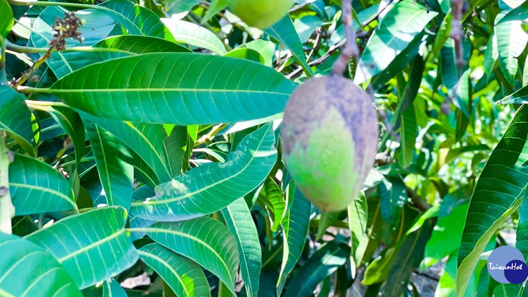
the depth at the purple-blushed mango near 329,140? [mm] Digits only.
671
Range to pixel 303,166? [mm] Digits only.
675
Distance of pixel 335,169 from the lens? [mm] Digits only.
669
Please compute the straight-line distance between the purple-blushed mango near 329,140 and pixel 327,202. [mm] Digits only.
51
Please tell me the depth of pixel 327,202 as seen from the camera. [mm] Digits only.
688
